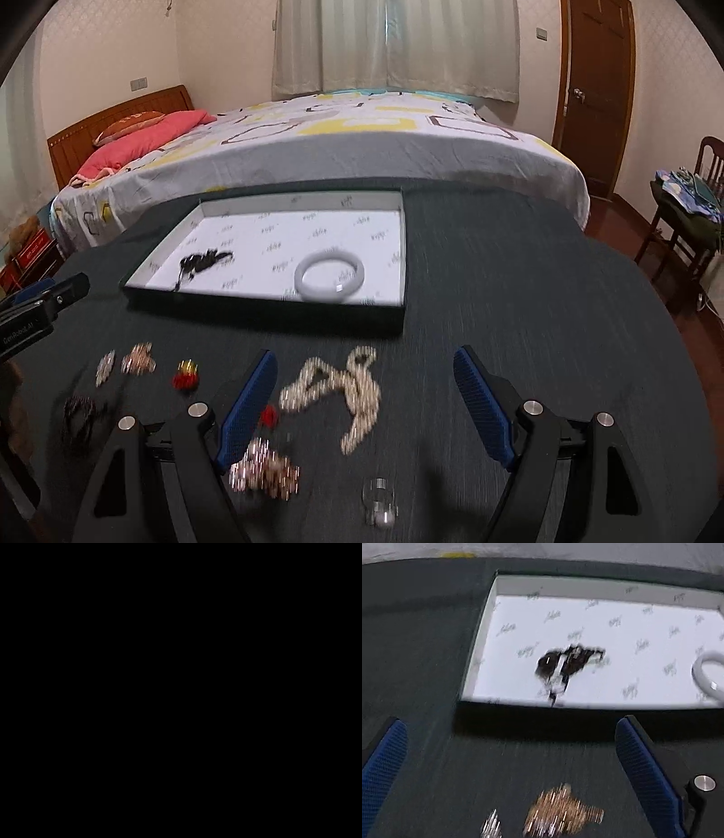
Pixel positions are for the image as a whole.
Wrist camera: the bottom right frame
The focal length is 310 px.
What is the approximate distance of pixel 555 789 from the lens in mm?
210

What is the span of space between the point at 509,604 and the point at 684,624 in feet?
0.732

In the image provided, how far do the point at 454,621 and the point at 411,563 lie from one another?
0.744 feet

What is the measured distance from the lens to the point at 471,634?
1.058ft

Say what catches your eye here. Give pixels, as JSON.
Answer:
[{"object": "pale jade bangle", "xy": [719, 677]}, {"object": "black beaded necklace", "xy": [564, 665]}]

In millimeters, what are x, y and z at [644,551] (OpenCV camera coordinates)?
(192, -244, 495)

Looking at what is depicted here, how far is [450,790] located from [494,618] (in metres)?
0.207

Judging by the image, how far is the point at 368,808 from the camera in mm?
76

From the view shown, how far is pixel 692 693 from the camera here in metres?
0.276

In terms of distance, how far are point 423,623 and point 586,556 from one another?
31.9 cm

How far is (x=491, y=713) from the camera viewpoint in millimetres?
224

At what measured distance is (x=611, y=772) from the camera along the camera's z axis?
22.1cm

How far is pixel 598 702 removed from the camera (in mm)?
266

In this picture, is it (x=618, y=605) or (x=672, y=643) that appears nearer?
(x=672, y=643)

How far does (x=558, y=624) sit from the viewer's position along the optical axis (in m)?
0.339

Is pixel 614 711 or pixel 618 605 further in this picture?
pixel 618 605

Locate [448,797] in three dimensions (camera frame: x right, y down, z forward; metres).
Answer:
(-0.063, 0.076, 0.198)

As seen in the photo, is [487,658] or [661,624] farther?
[661,624]
